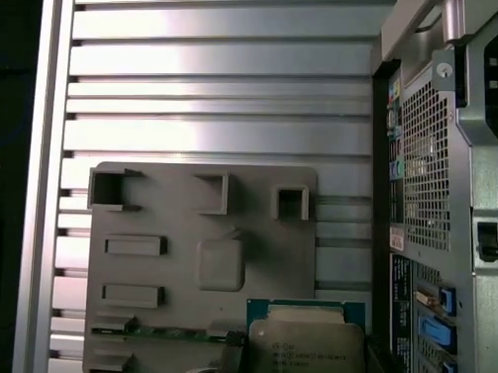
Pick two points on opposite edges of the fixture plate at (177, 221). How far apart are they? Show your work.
Actual size ≈ 21.1 cm
Edge pixels: (89, 269), (315, 275)
Size in the image = √((315 - 89)² + (275 - 269)²) = 226 px
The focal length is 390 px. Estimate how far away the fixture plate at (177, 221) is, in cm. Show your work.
Distance from the camera = focal length × actual size / size in the image = 390 × 21.1 / 226 = 36.4 cm
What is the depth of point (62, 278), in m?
0.37
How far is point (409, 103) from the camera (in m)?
0.29
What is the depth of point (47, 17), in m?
0.40
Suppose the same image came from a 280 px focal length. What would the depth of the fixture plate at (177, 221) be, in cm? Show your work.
Distance from the camera = focal length × actual size / size in the image = 280 × 21.1 / 226 = 26.1 cm
